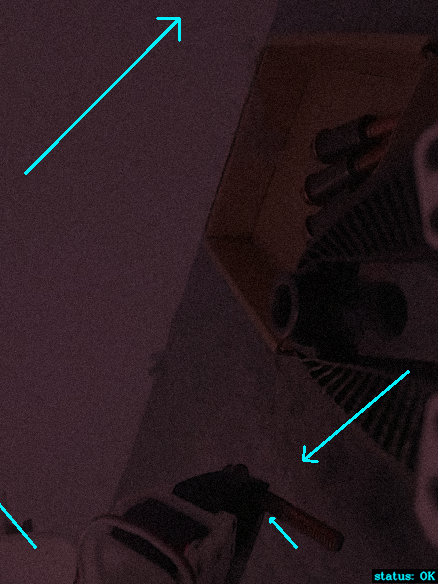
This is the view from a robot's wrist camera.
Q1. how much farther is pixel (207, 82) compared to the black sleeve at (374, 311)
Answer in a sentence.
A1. Along the depth axis, pixel (207, 82) lies beyond the black sleeve at (374, 311) by 11.1 inches.

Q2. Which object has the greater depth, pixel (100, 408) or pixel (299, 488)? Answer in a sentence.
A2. As for pixel (100, 408) and pixel (299, 488), the farther away is pixel (100, 408).

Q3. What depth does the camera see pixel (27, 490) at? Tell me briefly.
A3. The distance from the camera to pixel (27, 490) is 22.5 inches.

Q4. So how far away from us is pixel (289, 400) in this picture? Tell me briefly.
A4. Measured from the camera, pixel (289, 400) is 10.5 inches away.

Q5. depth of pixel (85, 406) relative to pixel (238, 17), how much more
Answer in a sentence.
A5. The depth gap between pixel (238, 17) and the farther pixel (85, 406) is 6.1 inches.

